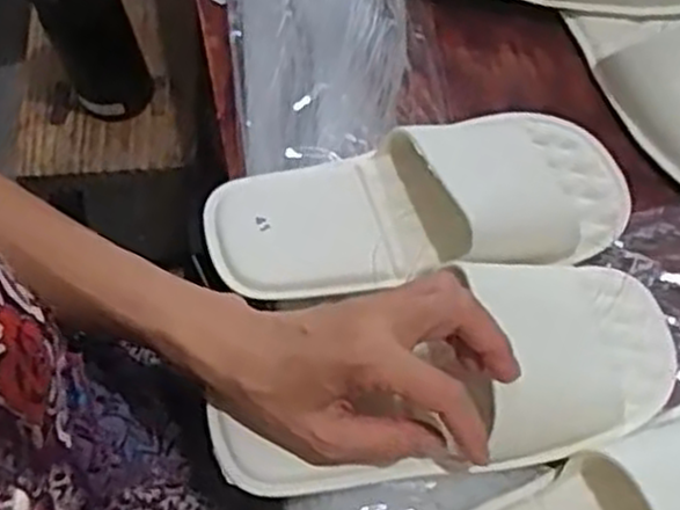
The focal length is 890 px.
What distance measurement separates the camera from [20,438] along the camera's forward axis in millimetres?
294

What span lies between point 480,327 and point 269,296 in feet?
0.403

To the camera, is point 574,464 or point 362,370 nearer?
point 362,370

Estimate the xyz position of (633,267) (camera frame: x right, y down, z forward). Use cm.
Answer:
(16.9, 0.7, 51.8)

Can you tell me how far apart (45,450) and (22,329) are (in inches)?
2.07

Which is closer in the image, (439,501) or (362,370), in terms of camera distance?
(362,370)

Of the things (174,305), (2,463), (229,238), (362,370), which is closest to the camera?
(2,463)

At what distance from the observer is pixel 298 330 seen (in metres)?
0.420

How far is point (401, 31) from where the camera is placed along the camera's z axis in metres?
0.591

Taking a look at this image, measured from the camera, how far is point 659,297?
1.682 ft

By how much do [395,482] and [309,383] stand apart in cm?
8.2

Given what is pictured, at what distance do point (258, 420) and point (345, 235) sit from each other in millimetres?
122

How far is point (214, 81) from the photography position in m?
0.589

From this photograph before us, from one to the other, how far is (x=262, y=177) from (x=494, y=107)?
16.3 cm

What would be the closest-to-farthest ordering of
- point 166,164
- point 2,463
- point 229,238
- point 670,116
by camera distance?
1. point 2,463
2. point 229,238
3. point 670,116
4. point 166,164

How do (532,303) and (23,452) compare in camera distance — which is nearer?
(23,452)

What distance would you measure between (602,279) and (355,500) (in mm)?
187

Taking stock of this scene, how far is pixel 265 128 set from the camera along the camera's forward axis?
54.4cm

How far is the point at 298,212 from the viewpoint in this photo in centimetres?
50.3

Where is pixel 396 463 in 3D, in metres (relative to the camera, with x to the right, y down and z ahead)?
(0.028, 0.104, 0.446)

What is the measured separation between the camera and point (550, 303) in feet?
1.594

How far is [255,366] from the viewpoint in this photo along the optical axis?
417mm

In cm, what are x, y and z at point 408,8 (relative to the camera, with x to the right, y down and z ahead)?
(4.7, -16.8, 60.4)
